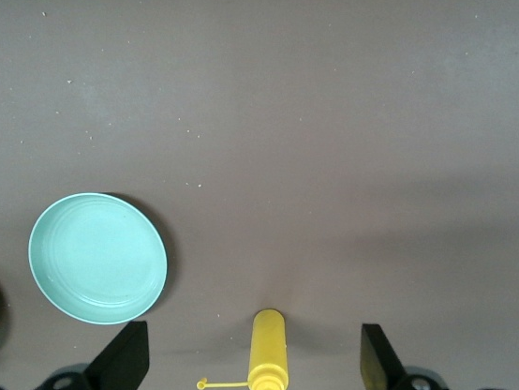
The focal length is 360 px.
how far away is the yellow squeeze bottle at x=266, y=382 from the camera in this shot
Answer in metres. Format: JSON Answer: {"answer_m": 0.408}
Find how much the yellow squeeze bottle at x=266, y=382 is above or below the end effector axis, per the wrist camera. Answer in metres. Format: JSON Count up as positive. Answer: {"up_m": -0.176}
